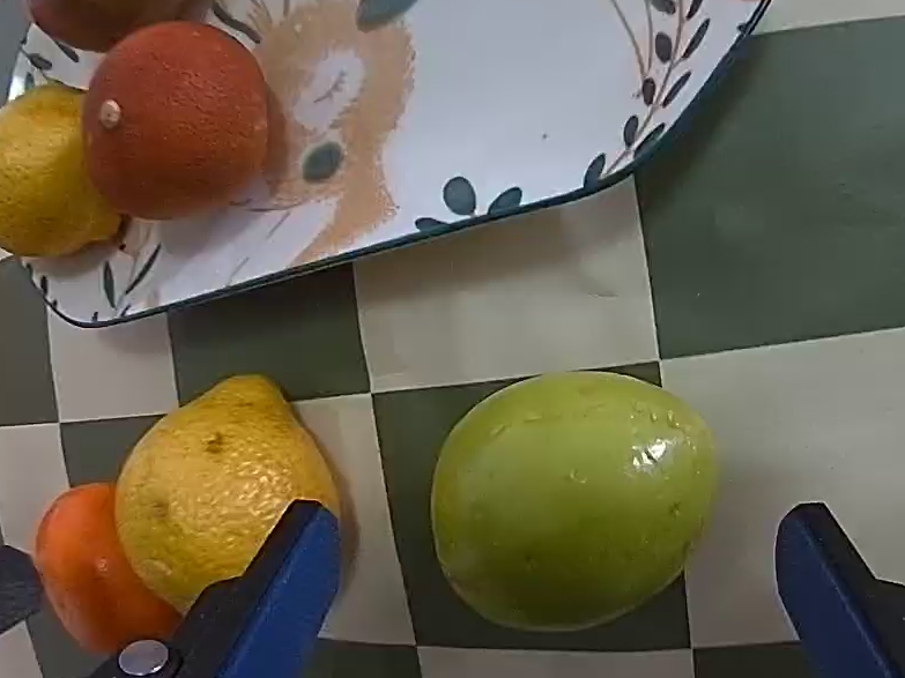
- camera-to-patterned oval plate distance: 0.17 metres
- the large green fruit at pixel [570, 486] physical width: 0.05 metres
